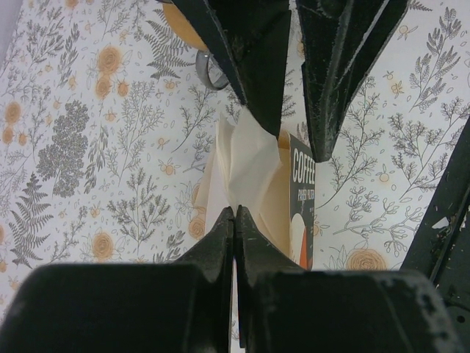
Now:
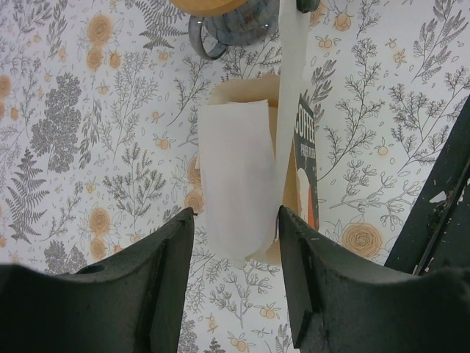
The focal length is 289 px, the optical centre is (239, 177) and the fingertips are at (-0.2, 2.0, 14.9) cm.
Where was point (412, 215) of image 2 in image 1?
[415, 241]
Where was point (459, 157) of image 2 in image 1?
[459, 184]
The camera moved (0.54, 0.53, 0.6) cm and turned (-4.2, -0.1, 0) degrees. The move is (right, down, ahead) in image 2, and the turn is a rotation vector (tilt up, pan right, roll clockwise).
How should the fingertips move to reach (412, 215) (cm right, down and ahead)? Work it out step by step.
In image 1: (415, 241)
Lens distortion: small
Without the rotation = (415, 241) rotated by (4.2, 0.1, 0) degrees = (413, 219)
Shift in y = 219 - 215 = 4 px, too small to triangulate
Estimated depth ≈ 29.1 cm
Right of the camera ≈ 17.6 cm
Down from the camera ≈ 3.9 cm
From the fingertips = (right, down, depth) - fingertips = (17.6, 3.9, 29.1) - (-0.2, 2.0, 14.9) = (17.8, 1.9, 14.2) cm
Between the fingers? no
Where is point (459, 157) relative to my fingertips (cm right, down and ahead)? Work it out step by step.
In image 1: (459, 184)
Lens distortion: small
Without the rotation = (459, 184) rotated by (4.2, 0.1, 0) degrees = (460, 163)
Shift in y = 163 - 157 = 6 px, too small to triangulate
Estimated depth ≈ 27.7 cm
Right of the camera ≈ 21.4 cm
Down from the camera ≈ -1.9 cm
From the fingertips = (right, down, depth) - fingertips = (21.4, -1.9, 27.7) - (-0.2, 2.0, 14.9) = (21.6, -3.9, 12.8) cm
Between the fingers? no
